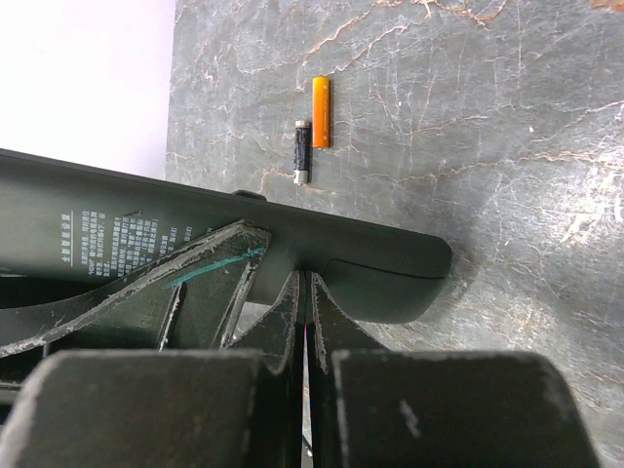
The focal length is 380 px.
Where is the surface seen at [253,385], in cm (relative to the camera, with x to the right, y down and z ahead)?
(-0.6, 1.7, 4.2)

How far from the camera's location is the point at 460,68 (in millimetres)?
167

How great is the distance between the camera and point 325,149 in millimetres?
246

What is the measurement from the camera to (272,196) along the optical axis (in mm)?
304

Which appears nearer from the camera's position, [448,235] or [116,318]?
[116,318]

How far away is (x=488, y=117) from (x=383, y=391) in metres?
0.153

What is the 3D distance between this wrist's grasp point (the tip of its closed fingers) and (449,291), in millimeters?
75

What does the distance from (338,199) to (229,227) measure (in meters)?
0.115

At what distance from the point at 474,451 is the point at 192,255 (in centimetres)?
11.8

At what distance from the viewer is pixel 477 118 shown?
0.533ft

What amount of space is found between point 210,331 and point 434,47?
0.526ft

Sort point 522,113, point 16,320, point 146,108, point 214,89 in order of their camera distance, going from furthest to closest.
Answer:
1. point 146,108
2. point 214,89
3. point 522,113
4. point 16,320

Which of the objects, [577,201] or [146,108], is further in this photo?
[146,108]

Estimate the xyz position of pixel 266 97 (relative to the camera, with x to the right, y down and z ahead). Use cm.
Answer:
(-3.5, -10.9, 30.1)

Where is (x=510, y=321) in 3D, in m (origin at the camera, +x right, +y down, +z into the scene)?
(0.083, 0.036, 0.157)

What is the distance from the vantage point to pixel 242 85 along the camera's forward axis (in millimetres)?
333

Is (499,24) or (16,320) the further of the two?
(499,24)

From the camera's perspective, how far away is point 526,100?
0.479 ft

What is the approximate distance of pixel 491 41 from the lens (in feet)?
0.508

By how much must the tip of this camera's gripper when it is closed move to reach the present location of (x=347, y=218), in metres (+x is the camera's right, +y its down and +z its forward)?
(0.018, -0.025, 0.007)

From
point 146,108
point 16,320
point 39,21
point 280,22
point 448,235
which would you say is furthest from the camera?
point 146,108

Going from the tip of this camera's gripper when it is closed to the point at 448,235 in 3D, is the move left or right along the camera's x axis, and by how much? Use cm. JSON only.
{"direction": "right", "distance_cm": 6.7}

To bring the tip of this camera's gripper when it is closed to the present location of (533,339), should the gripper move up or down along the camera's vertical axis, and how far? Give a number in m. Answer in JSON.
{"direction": "down", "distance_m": 0.023}

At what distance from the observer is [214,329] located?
0.146 metres

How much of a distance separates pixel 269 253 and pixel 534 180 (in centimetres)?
10.5

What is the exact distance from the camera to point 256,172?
323 mm

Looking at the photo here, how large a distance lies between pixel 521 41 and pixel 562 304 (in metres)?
0.102
